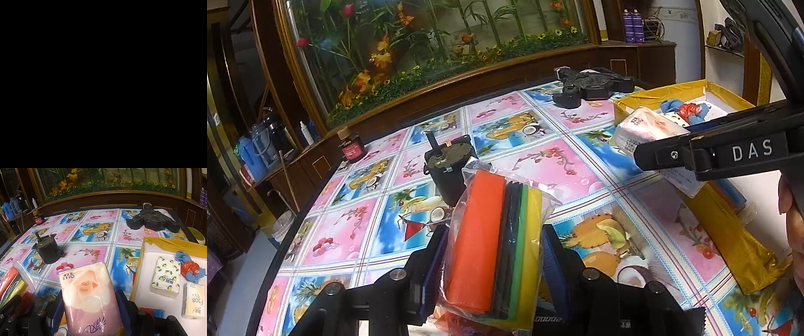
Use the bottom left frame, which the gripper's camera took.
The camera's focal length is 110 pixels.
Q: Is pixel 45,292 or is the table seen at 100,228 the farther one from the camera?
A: the table seen at 100,228
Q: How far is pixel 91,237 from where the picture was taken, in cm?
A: 33.1 centimetres
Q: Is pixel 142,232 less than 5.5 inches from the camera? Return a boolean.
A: false
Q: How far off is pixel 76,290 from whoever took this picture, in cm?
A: 9.7 centimetres
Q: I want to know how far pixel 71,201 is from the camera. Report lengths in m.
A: 1.136 metres
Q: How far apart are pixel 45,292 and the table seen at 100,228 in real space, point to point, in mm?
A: 263 millimetres
